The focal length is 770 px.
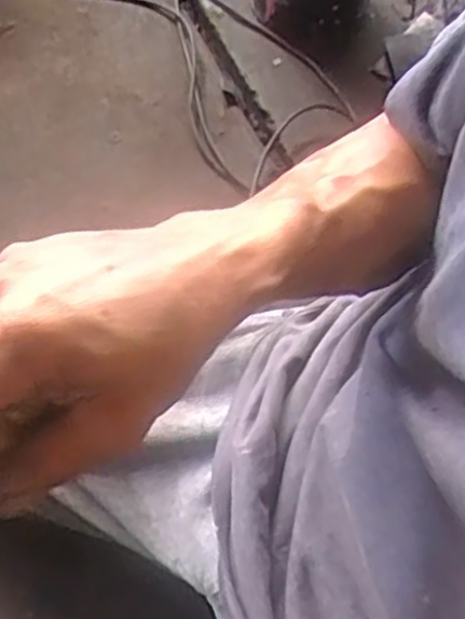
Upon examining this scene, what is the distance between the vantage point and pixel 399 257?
40.2cm

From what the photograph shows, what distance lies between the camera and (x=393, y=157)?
0.393m

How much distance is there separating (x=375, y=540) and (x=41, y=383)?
0.215 m

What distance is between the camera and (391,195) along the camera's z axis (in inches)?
14.99

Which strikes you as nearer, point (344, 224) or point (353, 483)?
point (344, 224)

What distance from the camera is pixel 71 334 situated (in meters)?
0.247

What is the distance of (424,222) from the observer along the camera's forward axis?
402 mm

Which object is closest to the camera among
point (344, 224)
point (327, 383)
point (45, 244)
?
point (45, 244)

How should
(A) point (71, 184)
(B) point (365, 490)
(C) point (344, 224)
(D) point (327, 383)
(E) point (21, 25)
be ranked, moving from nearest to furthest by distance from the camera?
(C) point (344, 224) < (B) point (365, 490) < (D) point (327, 383) < (A) point (71, 184) < (E) point (21, 25)

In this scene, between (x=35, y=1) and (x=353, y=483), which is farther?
(x=35, y=1)

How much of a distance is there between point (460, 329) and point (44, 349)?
18.1 cm

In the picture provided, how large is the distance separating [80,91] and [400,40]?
420 millimetres

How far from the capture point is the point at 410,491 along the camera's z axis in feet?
1.236

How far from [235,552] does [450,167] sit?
23.9 centimetres

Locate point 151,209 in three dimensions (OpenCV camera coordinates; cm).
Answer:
(-9.3, -11.5, 87.6)

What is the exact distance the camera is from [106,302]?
25.5 cm

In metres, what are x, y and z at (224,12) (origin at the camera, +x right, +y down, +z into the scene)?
(-0.010, -0.401, 1.019)

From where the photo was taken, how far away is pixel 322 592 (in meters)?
0.427

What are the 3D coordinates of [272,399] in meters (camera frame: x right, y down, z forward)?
(0.024, 0.054, 0.474)

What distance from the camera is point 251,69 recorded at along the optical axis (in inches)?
39.07

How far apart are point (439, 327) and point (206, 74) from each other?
2.257 feet

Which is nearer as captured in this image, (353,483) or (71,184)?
(353,483)

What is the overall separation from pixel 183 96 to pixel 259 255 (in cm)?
70.7
